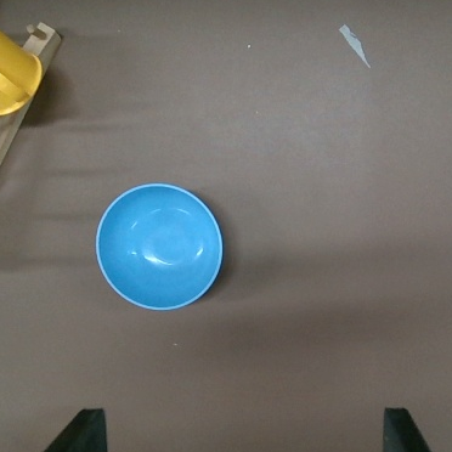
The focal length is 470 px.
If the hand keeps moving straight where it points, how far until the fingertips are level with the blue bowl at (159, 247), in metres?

0.370

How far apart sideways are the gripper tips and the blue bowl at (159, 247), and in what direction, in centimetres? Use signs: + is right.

-12.2

